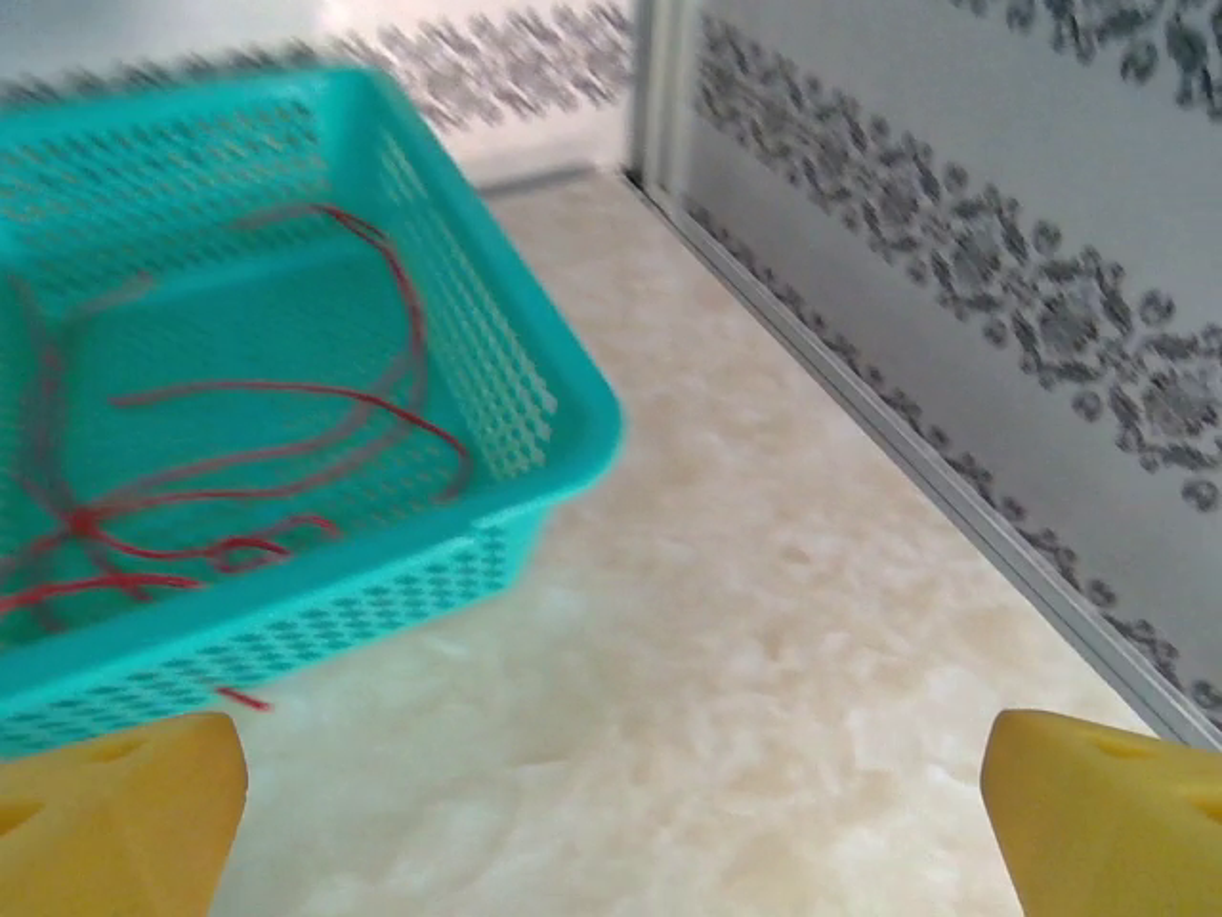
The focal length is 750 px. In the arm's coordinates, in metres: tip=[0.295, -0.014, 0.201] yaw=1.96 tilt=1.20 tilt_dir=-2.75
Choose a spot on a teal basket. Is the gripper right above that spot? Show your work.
Teal basket: pixel (518, 381)
Going straight down, the gripper lands: below the picture
Offset right in the picture ≈ -0.039 m
Offset up in the picture ≈ 0.195 m
Picture right, in the arm's axes = (cos(yaw), sin(yaw)) = (cos(1.96), sin(1.96)) = (-0.379, 0.925)
Picture up, in the arm's axes = (-sin(yaw), cos(yaw)) = (-0.925, -0.379)
Move = offset right × picture right + offset up × picture up = -0.039 × (-0.379, 0.925) + 0.195 × (-0.925, -0.379) = (-0.166, -0.110) m
New position = tip + move = (0.295, -0.014) + (-0.166, -0.110) = (0.129, -0.124) m
Distance to move = √((-0.166)² + (-0.110)²) = 0.199 m
Lined up (within 0.02 m)? 0.199 ≥ 0.02, so no
